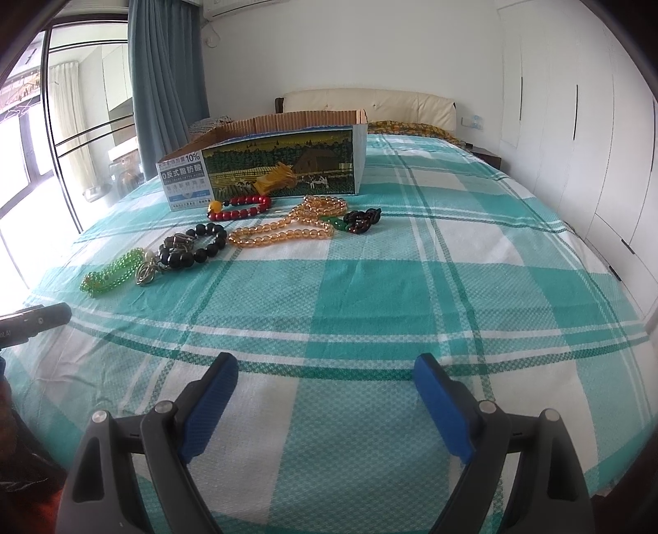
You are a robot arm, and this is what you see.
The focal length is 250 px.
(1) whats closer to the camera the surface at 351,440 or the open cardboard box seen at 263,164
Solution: Pretty sure it's the surface at 351,440.
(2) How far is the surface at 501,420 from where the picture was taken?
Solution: About 55 mm.
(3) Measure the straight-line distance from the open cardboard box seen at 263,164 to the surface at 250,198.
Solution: Somewhere around 47 mm.
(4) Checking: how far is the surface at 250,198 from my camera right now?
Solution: 295 mm from the camera.
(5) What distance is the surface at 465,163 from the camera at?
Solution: Estimated at 411 mm.
